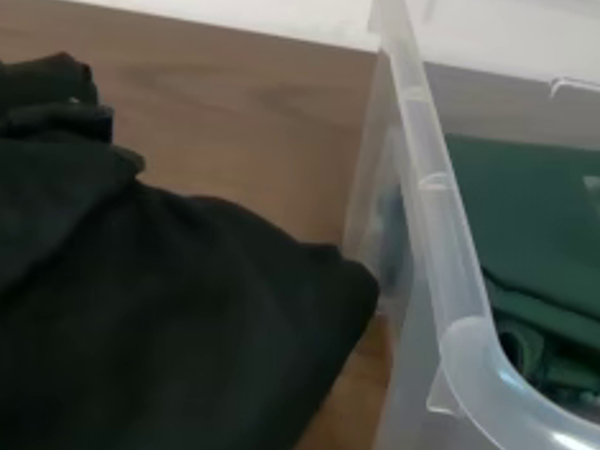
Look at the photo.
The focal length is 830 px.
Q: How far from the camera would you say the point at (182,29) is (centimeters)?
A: The camera is 58.5 cm from the point at (182,29).
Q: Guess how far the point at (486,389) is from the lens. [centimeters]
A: Maybe 16.6 cm.
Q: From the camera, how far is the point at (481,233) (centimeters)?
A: The point at (481,233) sits about 32.7 cm away.
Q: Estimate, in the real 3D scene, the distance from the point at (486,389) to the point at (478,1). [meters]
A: ~0.249 m
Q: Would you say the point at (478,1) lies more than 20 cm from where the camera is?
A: yes
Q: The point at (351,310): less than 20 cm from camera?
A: no
